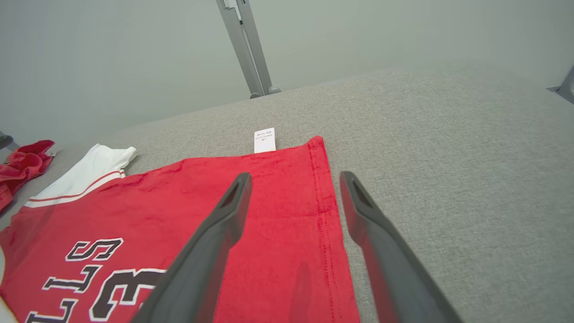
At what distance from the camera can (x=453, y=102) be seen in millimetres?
275

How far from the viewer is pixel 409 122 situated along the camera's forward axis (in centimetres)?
26.3

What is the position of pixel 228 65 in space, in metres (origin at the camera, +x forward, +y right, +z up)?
(0.597, -0.157, 0.259)

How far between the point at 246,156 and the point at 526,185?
10.86 inches

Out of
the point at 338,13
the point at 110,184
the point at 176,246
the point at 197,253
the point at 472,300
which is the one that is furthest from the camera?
the point at 338,13

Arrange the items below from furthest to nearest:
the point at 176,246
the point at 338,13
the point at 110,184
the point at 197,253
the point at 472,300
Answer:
the point at 338,13
the point at 110,184
the point at 176,246
the point at 472,300
the point at 197,253

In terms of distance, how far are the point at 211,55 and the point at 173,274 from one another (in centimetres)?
62.1

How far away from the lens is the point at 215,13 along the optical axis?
0.51 meters

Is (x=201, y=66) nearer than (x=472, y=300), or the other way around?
(x=472, y=300)

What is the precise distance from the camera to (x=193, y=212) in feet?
0.76

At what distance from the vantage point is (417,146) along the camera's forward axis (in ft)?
0.77

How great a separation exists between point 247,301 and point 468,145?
0.26 m

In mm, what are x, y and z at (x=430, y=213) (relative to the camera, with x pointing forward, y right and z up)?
(185, 122, -45)

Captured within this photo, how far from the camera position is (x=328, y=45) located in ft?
1.90

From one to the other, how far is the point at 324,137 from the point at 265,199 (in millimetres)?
107

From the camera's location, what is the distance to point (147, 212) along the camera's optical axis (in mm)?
243

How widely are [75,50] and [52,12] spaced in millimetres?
91

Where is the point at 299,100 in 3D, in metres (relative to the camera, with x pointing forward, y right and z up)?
(0.347, 0.022, 0.095)

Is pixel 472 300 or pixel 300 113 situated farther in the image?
pixel 300 113

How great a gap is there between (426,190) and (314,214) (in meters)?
0.10

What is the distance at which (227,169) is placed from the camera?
0.851 ft

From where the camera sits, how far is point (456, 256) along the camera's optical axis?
0.16 m

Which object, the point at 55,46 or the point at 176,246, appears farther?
the point at 55,46
